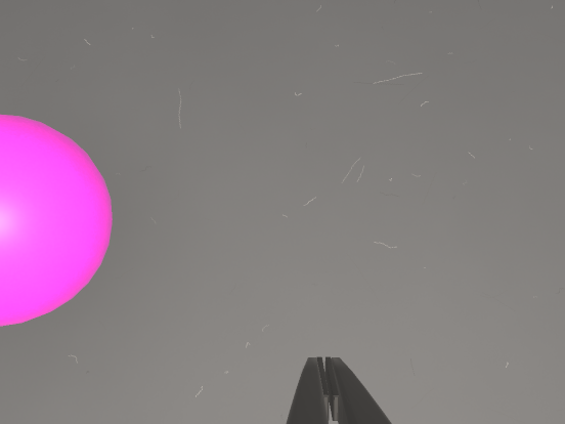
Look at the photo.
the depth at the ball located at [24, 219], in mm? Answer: 137 millimeters
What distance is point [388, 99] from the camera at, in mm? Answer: 227 millimeters
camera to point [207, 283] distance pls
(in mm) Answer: 196 millimeters
